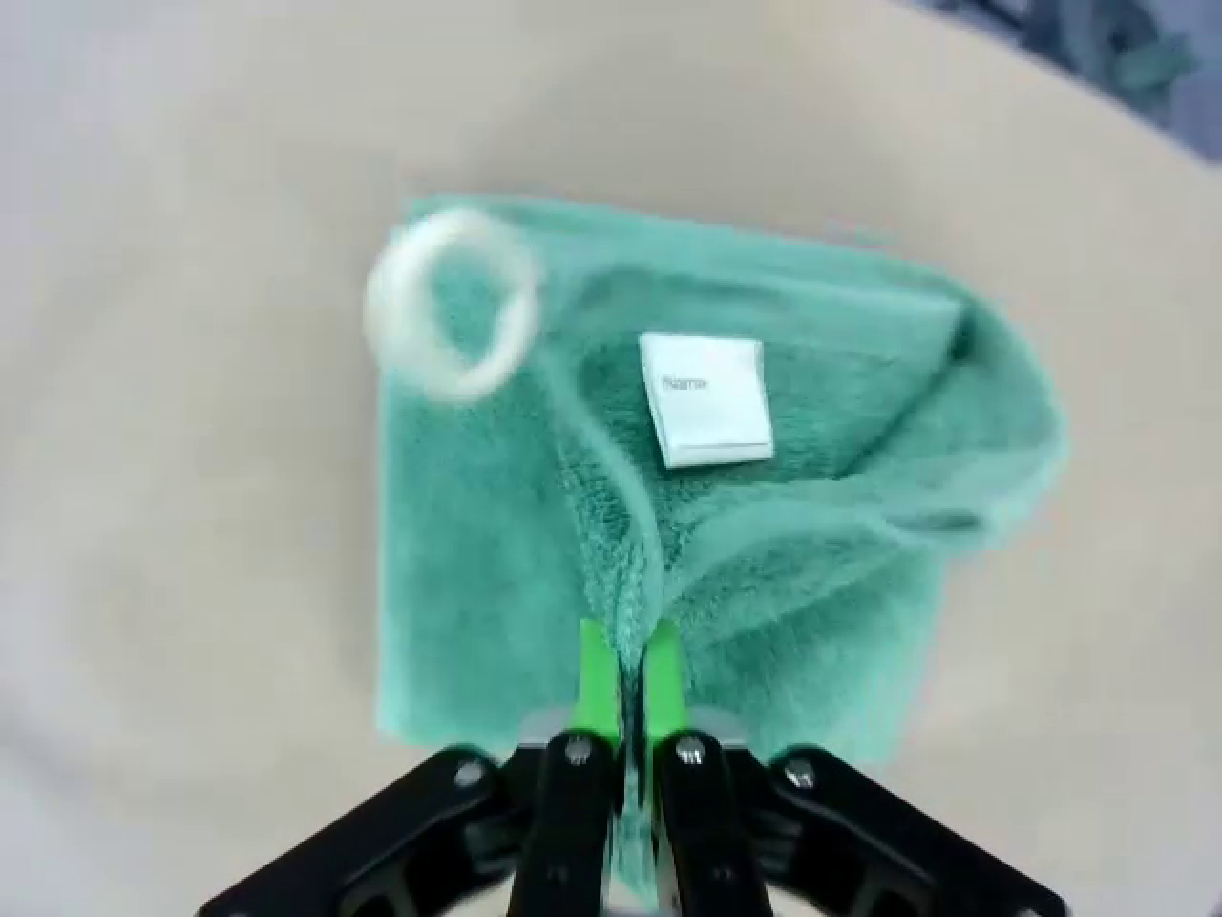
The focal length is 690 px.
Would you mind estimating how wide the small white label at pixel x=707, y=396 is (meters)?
0.034 meters
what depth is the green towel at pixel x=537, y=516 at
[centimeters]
19.8 centimeters
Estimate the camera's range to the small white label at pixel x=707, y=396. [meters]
0.195 meters
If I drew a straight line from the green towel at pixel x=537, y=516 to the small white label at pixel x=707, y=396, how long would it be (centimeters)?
5.9 centimeters
